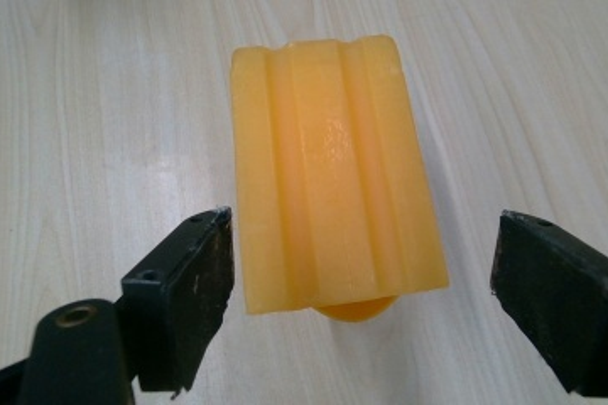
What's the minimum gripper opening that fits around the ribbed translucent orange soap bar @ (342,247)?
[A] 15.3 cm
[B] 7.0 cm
B

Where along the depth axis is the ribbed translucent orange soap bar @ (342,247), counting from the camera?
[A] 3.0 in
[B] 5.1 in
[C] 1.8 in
B

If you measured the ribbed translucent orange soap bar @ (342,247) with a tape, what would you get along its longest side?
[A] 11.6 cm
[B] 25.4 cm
A

